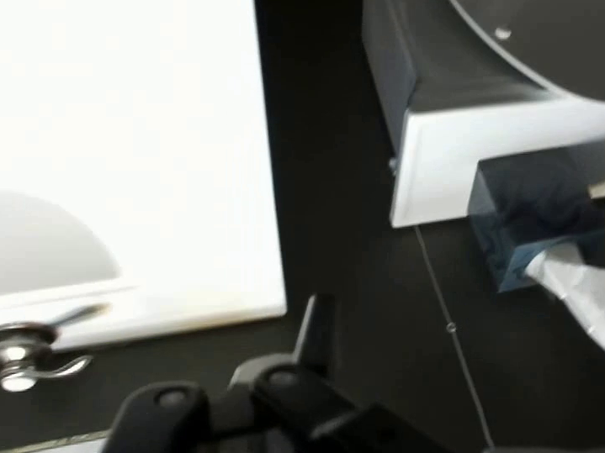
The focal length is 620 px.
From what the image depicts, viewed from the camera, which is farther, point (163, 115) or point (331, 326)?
point (163, 115)

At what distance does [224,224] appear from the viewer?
0.613m

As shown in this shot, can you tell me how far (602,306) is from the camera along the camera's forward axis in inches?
25.25

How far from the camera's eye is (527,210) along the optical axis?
0.731m

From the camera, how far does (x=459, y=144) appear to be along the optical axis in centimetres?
77.9

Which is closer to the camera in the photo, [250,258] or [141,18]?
[141,18]

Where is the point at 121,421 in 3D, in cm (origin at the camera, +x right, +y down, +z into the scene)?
(-3.0, 3.3, 10.8)

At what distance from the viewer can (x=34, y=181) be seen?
556 millimetres

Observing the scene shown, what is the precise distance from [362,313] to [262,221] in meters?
0.216

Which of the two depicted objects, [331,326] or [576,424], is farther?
[576,424]

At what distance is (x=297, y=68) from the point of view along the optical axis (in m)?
1.025

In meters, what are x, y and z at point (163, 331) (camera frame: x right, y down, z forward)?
(-0.157, 0.122, 0.743)

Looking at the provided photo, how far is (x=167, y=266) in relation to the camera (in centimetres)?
64.9

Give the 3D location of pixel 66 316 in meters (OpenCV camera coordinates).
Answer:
(-0.241, 0.094, 0.681)

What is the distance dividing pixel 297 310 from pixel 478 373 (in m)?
0.231

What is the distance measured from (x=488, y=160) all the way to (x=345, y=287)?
0.251m

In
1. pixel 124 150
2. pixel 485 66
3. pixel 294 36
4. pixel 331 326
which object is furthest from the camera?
pixel 294 36

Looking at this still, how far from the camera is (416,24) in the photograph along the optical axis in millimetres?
860

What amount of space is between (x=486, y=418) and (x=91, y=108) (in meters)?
0.507

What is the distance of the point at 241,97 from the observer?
482 mm

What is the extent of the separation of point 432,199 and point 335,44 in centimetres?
37.0

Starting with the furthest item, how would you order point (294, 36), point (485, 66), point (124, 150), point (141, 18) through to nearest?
point (294, 36) > point (485, 66) > point (124, 150) > point (141, 18)

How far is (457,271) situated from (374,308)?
12.6 centimetres
